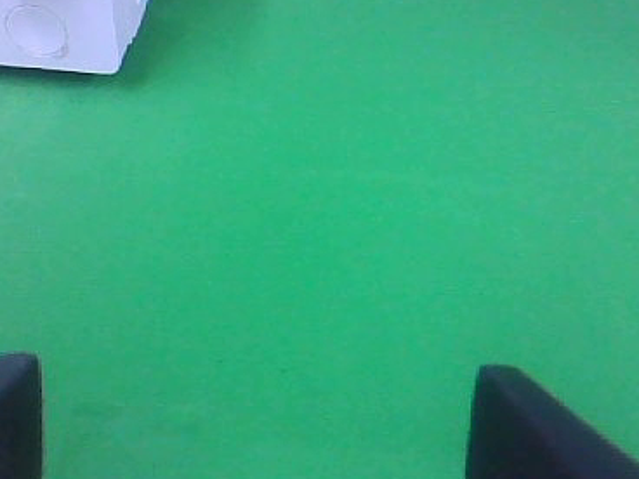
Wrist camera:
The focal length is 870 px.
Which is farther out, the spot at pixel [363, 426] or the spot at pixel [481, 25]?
I think the spot at pixel [481, 25].
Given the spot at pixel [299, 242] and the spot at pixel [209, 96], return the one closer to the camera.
The nearer one is the spot at pixel [299, 242].
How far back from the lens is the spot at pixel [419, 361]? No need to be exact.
Around 42 cm.
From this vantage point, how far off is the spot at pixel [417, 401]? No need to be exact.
Maybe 40 cm.
